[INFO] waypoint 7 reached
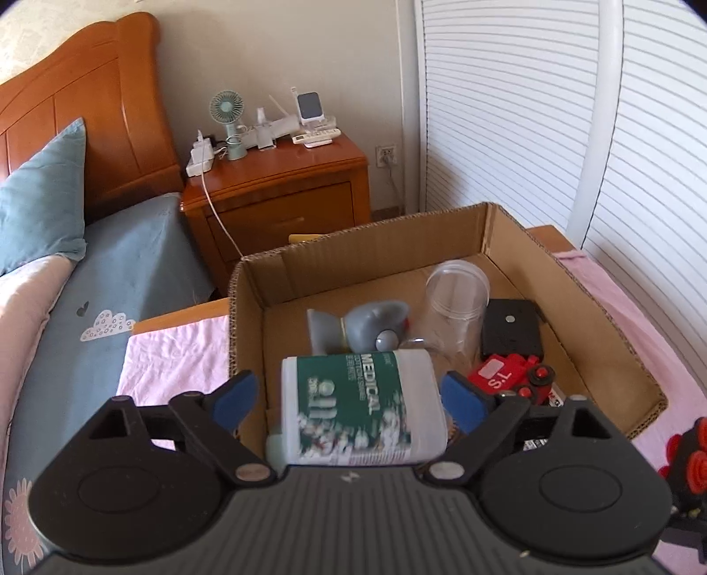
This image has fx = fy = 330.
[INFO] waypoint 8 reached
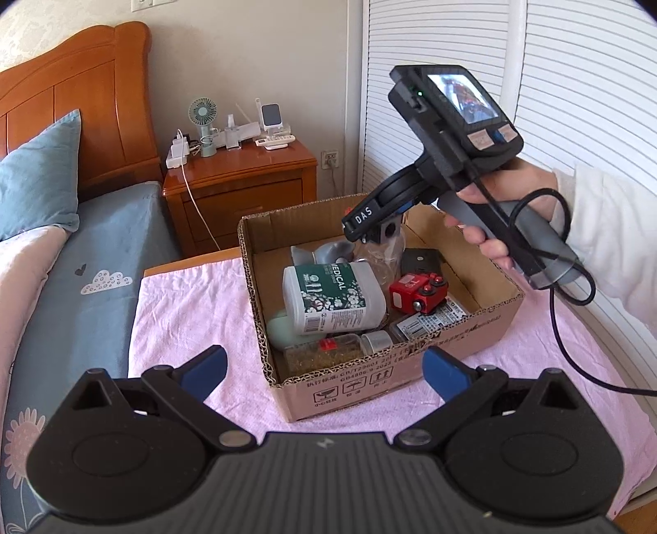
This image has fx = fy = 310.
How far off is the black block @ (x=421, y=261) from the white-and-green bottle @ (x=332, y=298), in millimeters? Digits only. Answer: 165
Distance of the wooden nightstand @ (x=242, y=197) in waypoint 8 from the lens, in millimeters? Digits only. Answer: 886
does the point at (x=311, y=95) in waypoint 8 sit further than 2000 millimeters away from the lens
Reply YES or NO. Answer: NO
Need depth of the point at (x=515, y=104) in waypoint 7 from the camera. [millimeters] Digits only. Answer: 606
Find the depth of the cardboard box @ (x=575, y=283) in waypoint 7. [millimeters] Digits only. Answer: 205
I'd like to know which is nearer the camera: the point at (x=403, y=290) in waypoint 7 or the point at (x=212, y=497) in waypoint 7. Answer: point at (x=212, y=497) in waypoint 7
